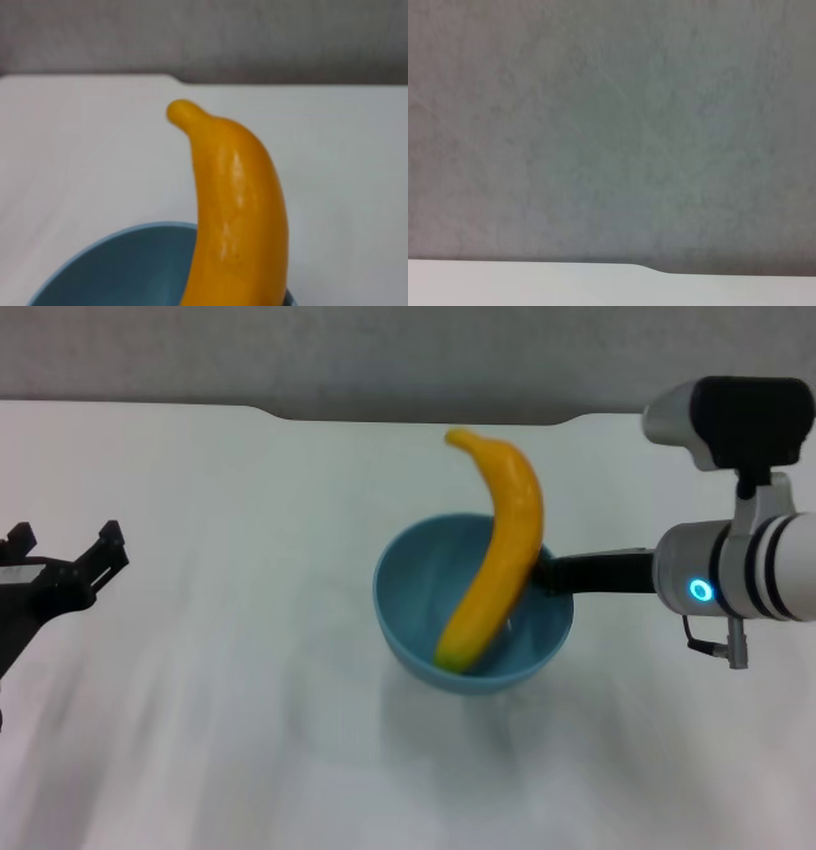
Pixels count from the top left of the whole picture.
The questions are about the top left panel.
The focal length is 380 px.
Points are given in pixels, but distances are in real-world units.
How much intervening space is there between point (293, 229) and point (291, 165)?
0.073 m

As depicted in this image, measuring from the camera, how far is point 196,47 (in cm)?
49.8

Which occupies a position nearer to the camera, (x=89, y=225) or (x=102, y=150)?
(x=89, y=225)

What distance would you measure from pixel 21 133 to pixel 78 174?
147 millimetres

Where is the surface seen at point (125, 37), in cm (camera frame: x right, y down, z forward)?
(-11.2, -15.8, 52.5)

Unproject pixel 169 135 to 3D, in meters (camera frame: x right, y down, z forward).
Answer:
(-0.048, -0.023, 0.481)

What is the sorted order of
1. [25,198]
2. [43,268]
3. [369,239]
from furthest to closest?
[25,198] → [43,268] → [369,239]

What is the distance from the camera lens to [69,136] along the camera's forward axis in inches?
20.95

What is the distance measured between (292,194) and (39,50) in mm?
457

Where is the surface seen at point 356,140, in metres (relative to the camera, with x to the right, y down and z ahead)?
(0.153, -0.014, 0.401)

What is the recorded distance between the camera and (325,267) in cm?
32.5

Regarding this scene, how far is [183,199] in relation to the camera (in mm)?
409

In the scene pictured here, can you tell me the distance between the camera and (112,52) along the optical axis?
1.822ft

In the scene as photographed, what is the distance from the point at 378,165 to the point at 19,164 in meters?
0.432

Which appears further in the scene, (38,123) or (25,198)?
(38,123)

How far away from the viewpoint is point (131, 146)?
0.487 metres

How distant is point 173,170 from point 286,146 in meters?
0.129

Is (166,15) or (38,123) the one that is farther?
(38,123)

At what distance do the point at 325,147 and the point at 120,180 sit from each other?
0.233 m

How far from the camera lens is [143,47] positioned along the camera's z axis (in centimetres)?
52.7

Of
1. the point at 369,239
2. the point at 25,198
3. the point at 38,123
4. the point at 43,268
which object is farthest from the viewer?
the point at 38,123

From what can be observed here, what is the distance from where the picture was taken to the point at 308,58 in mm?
457

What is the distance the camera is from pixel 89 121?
0.543 metres
